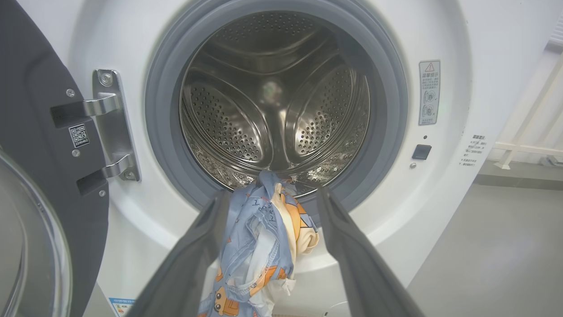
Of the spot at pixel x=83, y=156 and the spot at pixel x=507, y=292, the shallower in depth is the spot at pixel x=83, y=156.
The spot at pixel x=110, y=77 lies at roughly 22.3 cm from the camera.
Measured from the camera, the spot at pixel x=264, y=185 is 37.1 cm away.
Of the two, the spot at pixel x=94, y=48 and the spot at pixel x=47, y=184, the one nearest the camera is the spot at pixel x=47, y=184.
